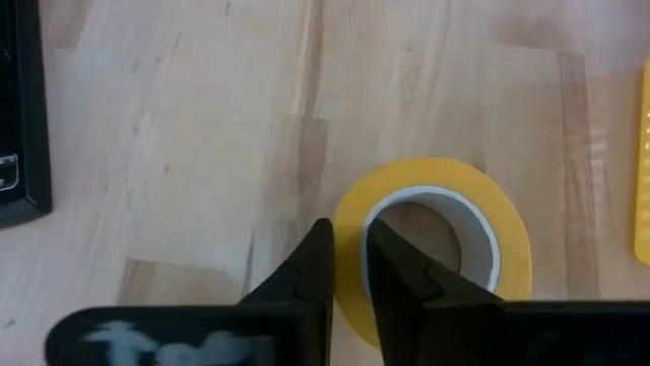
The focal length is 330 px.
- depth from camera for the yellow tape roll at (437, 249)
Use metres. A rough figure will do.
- 0.12 metres.
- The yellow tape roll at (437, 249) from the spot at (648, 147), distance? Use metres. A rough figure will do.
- 0.09 metres.
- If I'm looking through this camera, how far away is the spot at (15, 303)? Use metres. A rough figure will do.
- 0.11 metres.
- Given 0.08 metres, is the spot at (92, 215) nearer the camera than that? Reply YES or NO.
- NO.
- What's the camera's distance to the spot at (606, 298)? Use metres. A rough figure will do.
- 0.12 metres.
